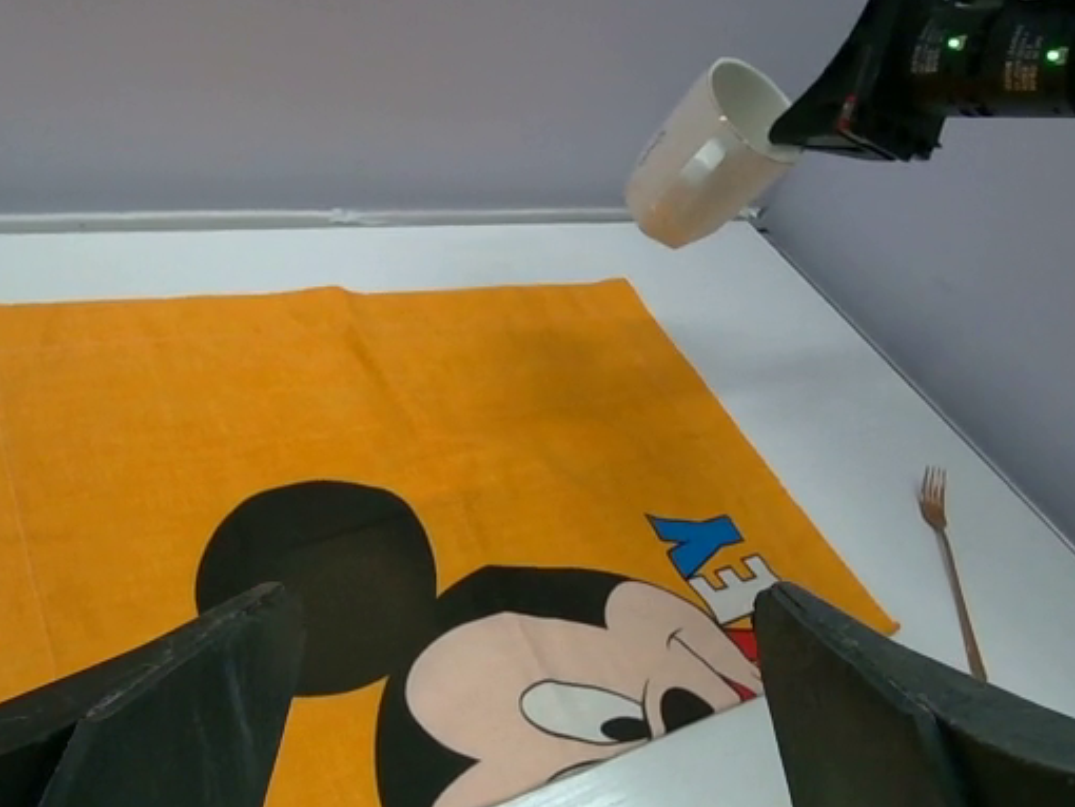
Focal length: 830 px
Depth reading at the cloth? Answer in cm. Around 55.1 centimetres
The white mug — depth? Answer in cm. Around 52.8 centimetres
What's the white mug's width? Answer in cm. Around 7.8 centimetres
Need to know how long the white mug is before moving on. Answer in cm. Around 12.6 centimetres
